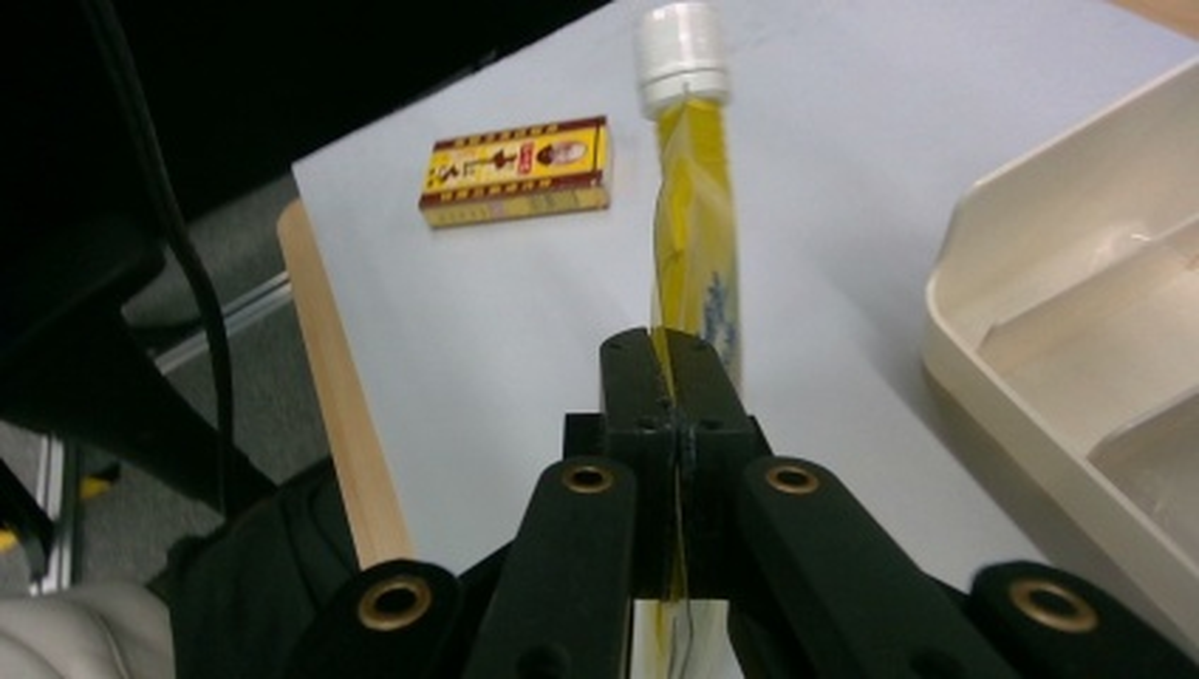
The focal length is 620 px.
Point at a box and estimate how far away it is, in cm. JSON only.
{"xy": [518, 171], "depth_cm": 38.0}
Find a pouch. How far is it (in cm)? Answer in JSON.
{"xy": [688, 241], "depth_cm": 12.1}
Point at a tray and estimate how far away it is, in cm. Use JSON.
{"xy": [1087, 352], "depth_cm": 26.3}
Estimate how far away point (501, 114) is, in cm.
45.2
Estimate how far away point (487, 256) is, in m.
0.382
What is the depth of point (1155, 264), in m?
0.241
